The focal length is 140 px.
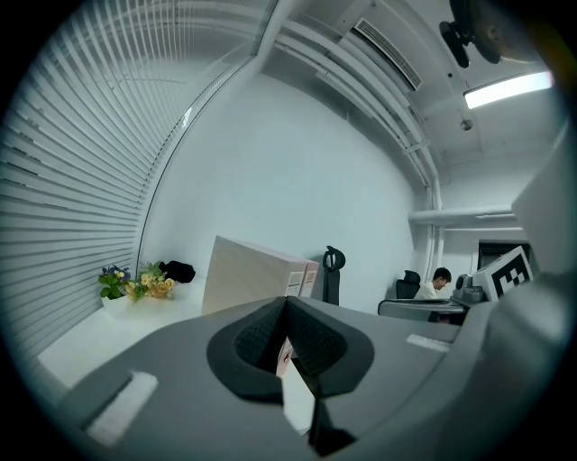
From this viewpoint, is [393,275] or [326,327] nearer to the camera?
[326,327]

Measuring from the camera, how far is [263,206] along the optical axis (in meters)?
0.908

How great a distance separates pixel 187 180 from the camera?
2.303ft

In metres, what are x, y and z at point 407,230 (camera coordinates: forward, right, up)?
(1.854, 1.973, -0.044)

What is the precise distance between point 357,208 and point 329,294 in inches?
37.84

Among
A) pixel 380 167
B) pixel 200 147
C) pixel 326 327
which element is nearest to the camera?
pixel 326 327

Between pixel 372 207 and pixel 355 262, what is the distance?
0.669m

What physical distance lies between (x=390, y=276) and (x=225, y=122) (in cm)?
248.6

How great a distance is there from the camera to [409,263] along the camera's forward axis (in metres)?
1.886

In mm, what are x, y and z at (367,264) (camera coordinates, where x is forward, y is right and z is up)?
(1342, 846, -394)

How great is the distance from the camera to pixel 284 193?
974mm

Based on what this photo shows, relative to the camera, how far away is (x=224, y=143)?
793 mm

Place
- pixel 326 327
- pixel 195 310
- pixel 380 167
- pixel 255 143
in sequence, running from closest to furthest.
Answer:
pixel 326 327, pixel 195 310, pixel 255 143, pixel 380 167

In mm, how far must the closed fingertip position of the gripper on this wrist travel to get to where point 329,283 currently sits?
682

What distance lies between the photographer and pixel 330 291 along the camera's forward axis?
0.702 meters

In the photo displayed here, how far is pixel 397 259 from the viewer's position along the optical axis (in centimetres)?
165.2

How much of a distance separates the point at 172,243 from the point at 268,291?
0.816m

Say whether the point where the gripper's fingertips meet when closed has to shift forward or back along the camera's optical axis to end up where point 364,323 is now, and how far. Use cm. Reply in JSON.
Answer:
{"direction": "back", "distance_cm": 4.8}

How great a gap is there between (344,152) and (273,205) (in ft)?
3.279

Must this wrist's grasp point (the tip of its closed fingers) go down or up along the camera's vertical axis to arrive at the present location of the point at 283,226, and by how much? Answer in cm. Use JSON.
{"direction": "up", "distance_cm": 6.7}

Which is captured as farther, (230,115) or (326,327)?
(230,115)

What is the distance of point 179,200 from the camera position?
68.4 centimetres

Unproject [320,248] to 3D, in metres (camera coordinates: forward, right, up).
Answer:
(1.090, 0.251, -0.162)

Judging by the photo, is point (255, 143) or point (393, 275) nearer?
point (255, 143)

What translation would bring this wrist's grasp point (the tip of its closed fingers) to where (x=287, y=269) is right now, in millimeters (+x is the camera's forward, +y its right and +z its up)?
(89, -12, -9)

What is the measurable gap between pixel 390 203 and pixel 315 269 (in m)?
1.933

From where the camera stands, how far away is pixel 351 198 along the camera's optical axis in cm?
126.0
